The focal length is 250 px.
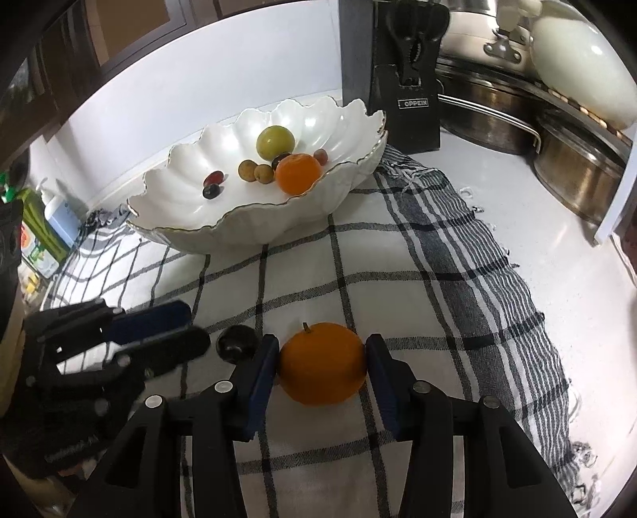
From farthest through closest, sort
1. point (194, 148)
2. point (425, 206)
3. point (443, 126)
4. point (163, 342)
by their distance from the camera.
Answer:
point (443, 126)
point (194, 148)
point (425, 206)
point (163, 342)

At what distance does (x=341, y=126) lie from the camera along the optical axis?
0.257 metres

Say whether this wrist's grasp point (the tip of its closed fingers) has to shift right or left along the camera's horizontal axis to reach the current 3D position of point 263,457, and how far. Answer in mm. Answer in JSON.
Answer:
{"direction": "left", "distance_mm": 35}

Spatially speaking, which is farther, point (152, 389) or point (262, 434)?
point (152, 389)

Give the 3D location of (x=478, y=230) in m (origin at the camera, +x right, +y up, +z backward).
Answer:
(0.132, 0.037, -0.176)

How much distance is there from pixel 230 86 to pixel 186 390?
0.420 meters

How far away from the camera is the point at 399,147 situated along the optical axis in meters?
0.263

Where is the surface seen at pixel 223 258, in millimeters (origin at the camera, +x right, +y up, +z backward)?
(-90, 14, -210)

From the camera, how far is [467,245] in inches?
6.74

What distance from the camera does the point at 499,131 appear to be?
239 mm

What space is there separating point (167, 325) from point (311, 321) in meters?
0.093

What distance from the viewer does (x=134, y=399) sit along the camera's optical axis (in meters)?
0.071

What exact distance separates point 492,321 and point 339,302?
0.105 meters

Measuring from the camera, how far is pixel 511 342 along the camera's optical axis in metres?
0.118

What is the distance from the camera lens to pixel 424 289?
157 millimetres

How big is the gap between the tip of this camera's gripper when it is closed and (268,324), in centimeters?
5.0

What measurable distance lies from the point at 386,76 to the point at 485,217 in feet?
0.602

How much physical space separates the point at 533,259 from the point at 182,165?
1.361 ft

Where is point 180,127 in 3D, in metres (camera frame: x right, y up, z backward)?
(-0.245, 0.254, -0.317)

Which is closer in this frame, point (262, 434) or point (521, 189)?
point (262, 434)

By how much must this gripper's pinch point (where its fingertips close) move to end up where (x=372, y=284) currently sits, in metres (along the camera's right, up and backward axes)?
(0.034, 0.029, -0.038)

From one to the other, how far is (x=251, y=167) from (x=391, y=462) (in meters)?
0.294

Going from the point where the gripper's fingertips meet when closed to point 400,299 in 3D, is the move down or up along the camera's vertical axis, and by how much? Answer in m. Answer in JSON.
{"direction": "up", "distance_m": 0.020}

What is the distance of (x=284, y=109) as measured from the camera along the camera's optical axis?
0.971ft

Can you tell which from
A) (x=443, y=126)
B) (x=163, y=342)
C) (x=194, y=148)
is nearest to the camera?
(x=163, y=342)

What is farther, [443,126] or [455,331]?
[443,126]

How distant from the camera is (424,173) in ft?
0.758
